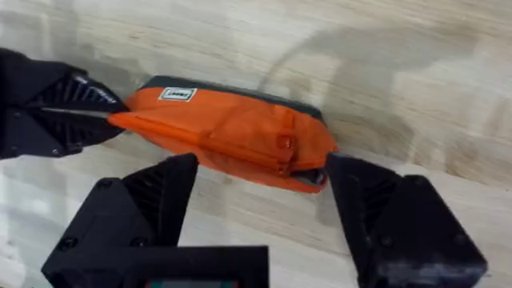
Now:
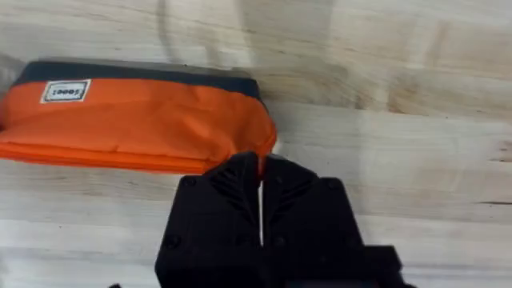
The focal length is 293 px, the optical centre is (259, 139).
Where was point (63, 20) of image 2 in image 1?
[192, 54]
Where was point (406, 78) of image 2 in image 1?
[464, 143]
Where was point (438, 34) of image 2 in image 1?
[497, 108]
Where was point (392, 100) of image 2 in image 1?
[450, 162]
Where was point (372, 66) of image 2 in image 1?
[432, 126]
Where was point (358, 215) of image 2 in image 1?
hidden
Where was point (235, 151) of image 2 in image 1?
[303, 164]
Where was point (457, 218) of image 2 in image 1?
out of view
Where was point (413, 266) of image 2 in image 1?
out of view
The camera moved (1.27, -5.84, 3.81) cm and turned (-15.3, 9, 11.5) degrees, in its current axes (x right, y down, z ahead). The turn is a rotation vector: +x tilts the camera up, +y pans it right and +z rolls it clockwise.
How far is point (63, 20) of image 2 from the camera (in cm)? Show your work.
Same point in image 1: (192, 54)
Lens distortion: small
Corrected for the turn = (192, 54) rotated by (15.3, -9, -11.5) degrees = (102, -24)
Parallax in y = -24 − 20 = -44 px
Pixels from centre = -24 − 139 = -163 px
Depth = (focal length × move down − pixels from centre × move ahead) ÷ parallax = (293 × (-5.84) − (-163) × 3.81) ÷ (-44) = (-1711.12 − (-621.03)) ÷ (-44) = -1090.09 ÷ (-44) = 24.8 cm
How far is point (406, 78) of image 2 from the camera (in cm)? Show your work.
Same point in image 1: (464, 143)
Lens distortion: small
Corrected for the turn = (464, 143) rotated by (15.3, -9, -11.5) degrees = (399, 31)
Parallax in y = 31 − 78 = -47 px
Pixels from centre = 31 − 139 = -108 px
Depth = (focal length × move down − pixels from centre × move ahead) ÷ parallax = (293 × (-5.84) − (-108) × 3.81) ÷ (-47) = (-1711.12 − (-411.48)) ÷ (-47) = -1299.64 ÷ (-47) = 27.7 cm
